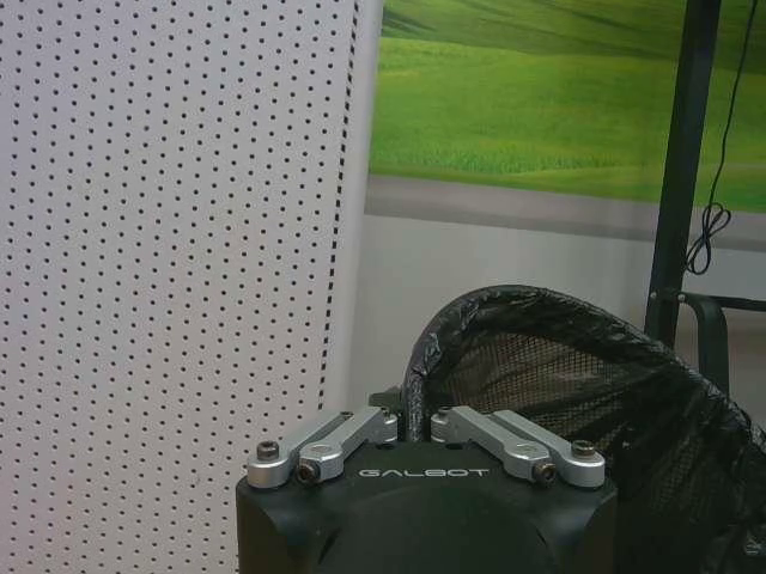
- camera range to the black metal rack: 864 mm.
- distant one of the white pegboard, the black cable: The black cable.
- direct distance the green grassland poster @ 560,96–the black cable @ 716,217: 416 mm.
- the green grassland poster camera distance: 989 mm.
